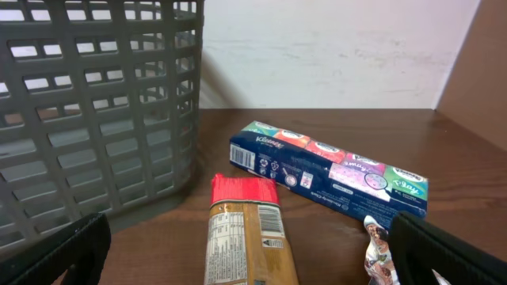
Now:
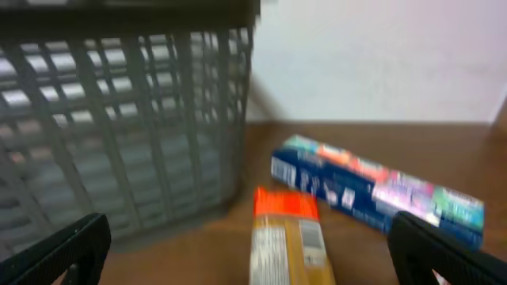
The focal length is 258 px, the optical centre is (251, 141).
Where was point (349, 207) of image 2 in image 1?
[307, 189]
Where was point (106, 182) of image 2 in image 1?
[33, 169]
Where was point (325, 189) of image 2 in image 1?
[284, 173]
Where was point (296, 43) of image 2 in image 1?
[255, 28]
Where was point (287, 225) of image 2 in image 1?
[246, 210]
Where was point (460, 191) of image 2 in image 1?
[408, 172]
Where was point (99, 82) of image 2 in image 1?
[11, 45]
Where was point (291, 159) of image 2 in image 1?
[249, 145]
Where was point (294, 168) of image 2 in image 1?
[253, 153]
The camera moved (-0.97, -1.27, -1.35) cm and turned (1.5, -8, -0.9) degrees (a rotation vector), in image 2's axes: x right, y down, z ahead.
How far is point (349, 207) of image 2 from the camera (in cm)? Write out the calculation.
Same point in image 1: (307, 189)
Lens distortion: small
Corrected for the turn = (307, 189) rotated by (-1.5, 8, 0.9) degrees = (346, 199)
Parallax in y = 199 − 207 = -8 px, too small to triangulate
Depth ≈ 34.6 cm
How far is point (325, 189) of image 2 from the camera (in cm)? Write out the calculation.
Same point in image 1: (284, 173)
Lens distortion: small
Corrected for the turn = (284, 173) rotated by (-1.5, 8, 0.9) degrees = (321, 182)
Parallax in y = 182 − 189 = -7 px, too small to triangulate
Depth ≈ 36.4 cm
